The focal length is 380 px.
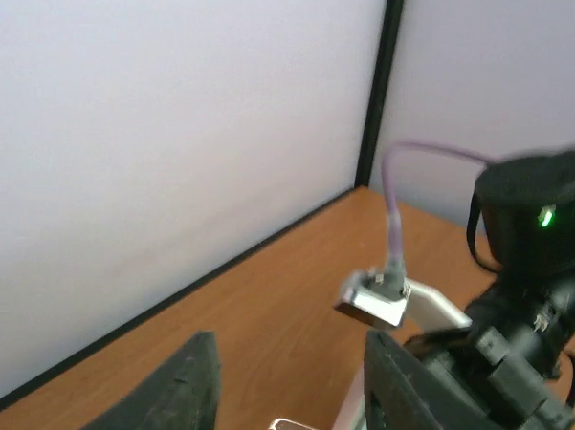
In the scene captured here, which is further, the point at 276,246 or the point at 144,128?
the point at 276,246

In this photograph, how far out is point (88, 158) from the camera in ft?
1.37

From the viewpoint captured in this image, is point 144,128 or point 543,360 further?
point 144,128

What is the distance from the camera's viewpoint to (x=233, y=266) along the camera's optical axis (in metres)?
0.67

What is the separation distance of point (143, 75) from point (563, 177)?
16.23 inches

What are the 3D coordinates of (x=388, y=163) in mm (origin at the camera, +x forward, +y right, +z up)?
(915, 247, 125)

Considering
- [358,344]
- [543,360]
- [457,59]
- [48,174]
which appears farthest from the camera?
[457,59]

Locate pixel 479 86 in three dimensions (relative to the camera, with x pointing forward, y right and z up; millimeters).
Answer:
(731, 376, 252)

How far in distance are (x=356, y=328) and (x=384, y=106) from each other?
1.789 ft

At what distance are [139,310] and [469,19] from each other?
778 millimetres

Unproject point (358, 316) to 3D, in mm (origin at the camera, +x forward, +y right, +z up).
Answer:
(247, 47, -67)

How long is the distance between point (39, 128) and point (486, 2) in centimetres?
74.5

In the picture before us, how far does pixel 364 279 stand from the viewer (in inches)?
9.54

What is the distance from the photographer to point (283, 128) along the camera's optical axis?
2.182 ft

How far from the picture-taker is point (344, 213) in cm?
83.2

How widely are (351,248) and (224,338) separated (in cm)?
30.9

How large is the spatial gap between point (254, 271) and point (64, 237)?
1.004 ft

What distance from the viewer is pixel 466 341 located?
0.21 metres

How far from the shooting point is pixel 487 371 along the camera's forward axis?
0.20m

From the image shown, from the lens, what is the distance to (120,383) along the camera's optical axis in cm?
46.0

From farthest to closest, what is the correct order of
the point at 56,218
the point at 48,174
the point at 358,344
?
the point at 358,344, the point at 56,218, the point at 48,174

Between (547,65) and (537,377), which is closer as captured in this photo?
(537,377)

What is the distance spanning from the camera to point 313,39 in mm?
634
